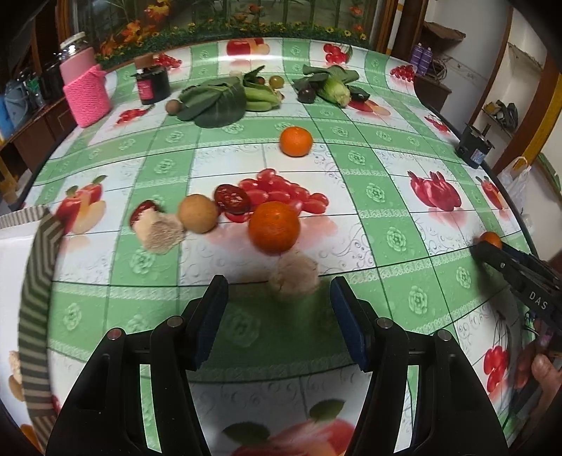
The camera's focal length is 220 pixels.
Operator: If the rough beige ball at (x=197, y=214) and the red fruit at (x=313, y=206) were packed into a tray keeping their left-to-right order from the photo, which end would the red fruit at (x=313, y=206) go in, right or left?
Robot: right
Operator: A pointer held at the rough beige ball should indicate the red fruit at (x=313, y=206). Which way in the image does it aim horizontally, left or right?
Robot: right
